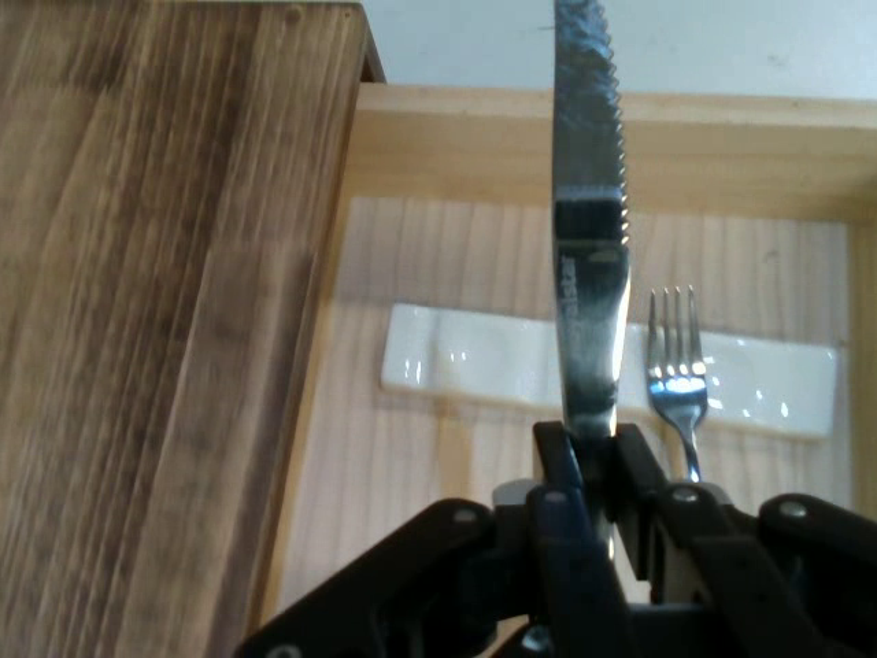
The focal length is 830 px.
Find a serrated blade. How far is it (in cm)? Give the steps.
Location: (592, 257)
Edge pixels: (554, 220), (624, 217)
Apparent size = √((624 - 554)² + (220 - 217)²) = 70 px
Physical size ≈ 1.3 cm
Distance = focal length · physical size / apparent size = 830 · 1.3 / 70 = 15.4 cm
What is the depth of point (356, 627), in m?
0.10
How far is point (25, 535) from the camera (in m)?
0.33
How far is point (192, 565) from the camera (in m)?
0.32
